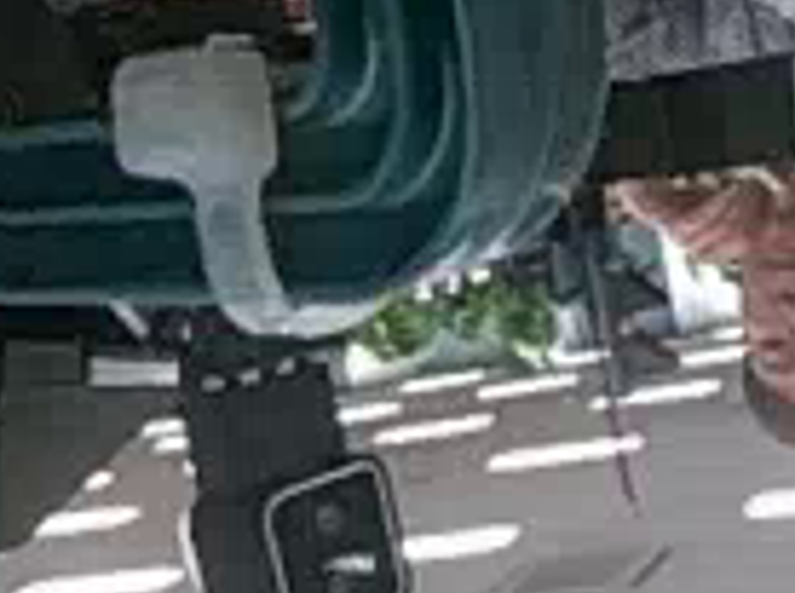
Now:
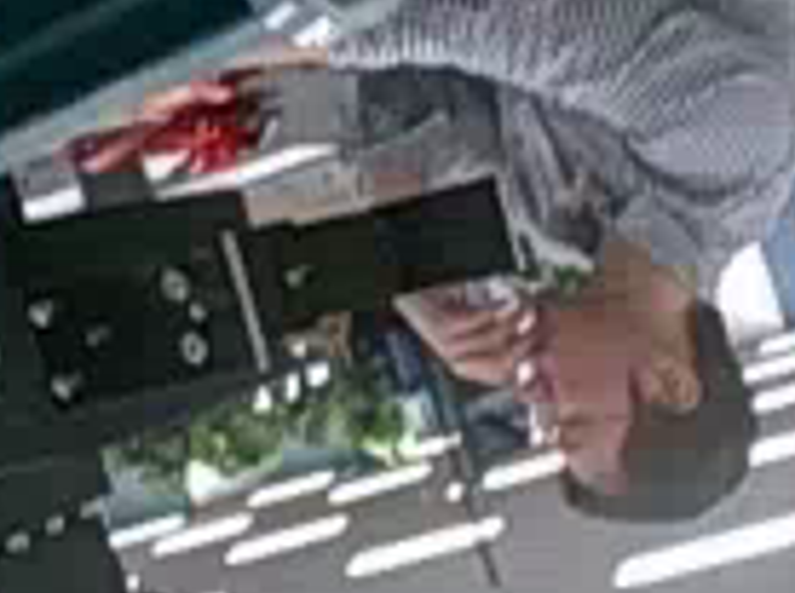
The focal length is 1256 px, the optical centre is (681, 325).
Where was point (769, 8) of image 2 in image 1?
out of view
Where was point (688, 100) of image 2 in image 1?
out of view
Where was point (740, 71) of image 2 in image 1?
out of view
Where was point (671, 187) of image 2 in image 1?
out of view
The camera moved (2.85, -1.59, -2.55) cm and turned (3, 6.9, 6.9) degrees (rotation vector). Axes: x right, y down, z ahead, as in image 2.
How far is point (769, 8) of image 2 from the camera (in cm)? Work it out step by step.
Match in image 1: out of view, so can't triangulate
Depth by eye: about 116.2 cm
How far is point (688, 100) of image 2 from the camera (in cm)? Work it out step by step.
Match in image 1: out of view, so can't triangulate
Depth by eye: about 107.5 cm
